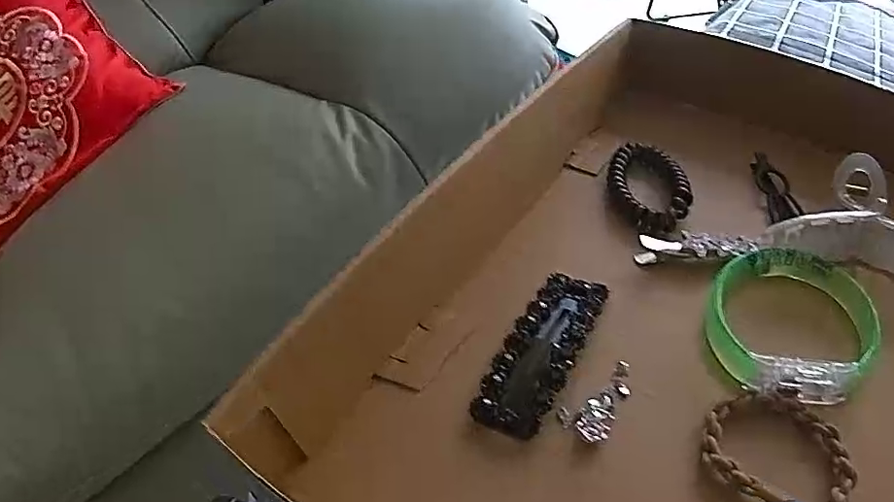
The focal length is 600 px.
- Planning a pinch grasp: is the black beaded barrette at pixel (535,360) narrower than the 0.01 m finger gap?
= no
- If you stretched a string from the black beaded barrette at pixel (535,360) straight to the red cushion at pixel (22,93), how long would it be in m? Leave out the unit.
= 0.737
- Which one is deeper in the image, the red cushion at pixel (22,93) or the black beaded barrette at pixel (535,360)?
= red cushion
